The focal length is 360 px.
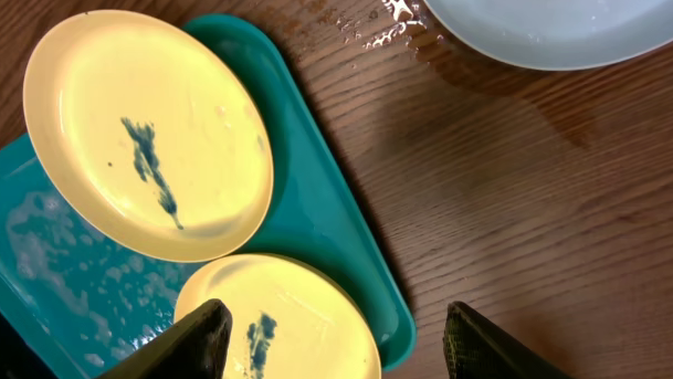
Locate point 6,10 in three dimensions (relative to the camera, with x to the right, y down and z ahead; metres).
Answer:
(-0.250, -0.135, 0.267)

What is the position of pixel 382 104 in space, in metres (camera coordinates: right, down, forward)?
(0.031, -0.056, 0.236)

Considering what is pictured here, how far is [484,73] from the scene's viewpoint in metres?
0.217

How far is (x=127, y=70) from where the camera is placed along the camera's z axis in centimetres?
24.0

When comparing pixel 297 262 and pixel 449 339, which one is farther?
pixel 297 262

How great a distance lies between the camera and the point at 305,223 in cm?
27.6

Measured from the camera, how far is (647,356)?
0.263 metres

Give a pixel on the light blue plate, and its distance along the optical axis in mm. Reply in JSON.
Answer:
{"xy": [553, 19], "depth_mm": 200}

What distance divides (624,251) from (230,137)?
0.914 feet

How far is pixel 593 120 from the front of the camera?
8.43 inches

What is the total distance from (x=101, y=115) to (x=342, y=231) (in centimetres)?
19.7

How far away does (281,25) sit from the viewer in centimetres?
23.1

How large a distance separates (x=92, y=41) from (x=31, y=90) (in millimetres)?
59

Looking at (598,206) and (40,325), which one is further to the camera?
(40,325)

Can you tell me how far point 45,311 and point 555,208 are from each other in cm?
49.4

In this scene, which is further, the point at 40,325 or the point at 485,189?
the point at 40,325

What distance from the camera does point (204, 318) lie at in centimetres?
8.2

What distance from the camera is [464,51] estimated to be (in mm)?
215
